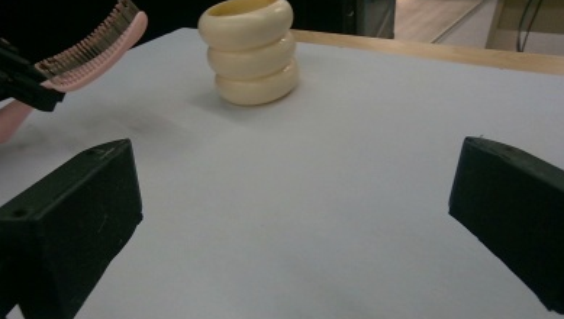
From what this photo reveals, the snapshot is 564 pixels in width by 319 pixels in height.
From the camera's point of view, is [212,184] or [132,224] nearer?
[132,224]

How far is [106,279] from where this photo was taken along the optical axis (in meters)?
0.206

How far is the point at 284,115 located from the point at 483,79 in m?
0.212

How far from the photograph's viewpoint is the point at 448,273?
178mm

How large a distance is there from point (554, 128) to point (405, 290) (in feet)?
0.651

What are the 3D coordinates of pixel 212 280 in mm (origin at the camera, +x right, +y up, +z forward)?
(-43, -75, 195)

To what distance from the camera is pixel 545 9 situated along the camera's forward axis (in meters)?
1.131

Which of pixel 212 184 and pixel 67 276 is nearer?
pixel 67 276

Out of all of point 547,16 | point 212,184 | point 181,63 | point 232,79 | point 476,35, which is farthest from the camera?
point 476,35

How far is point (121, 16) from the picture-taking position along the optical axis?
285 mm

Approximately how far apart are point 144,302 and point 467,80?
14.13 inches

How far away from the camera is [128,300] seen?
0.628 ft

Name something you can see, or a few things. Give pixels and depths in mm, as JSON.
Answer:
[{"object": "ribbed cup", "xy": [251, 50], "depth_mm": 319}]

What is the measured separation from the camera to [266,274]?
0.634ft

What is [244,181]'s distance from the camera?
0.859 ft

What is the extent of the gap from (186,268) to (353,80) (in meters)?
0.279

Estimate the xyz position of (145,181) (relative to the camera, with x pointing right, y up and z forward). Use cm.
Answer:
(-12.3, -2.0, 28.0)

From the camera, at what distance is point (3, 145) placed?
0.376 meters
